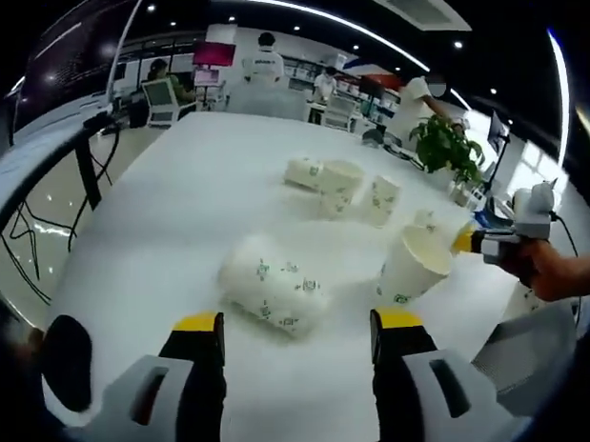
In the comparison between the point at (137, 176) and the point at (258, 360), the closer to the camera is the point at (258, 360).
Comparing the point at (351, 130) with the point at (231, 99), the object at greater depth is the point at (351, 130).
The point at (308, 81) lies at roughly 4328 millimeters from the camera.
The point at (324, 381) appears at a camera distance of 134 millimeters.
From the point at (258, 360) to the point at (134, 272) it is 163 millimeters.
